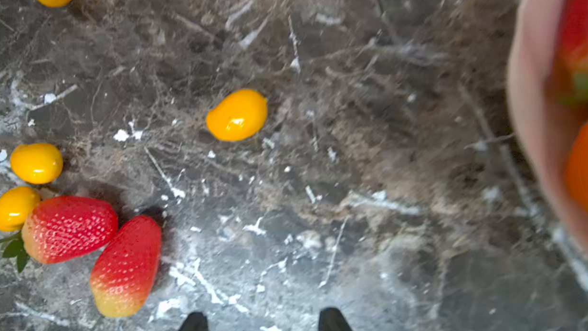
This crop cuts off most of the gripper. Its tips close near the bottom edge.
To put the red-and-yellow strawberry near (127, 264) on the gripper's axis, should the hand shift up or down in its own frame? down
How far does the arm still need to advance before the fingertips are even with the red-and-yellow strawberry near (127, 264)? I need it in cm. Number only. 8.5
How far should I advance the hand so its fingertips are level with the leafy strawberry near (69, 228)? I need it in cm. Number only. 10.0
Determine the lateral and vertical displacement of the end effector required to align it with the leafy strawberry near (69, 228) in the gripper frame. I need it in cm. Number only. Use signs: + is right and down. [-12.3, 5.0]
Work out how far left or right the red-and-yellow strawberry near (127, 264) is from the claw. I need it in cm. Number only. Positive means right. -8.3
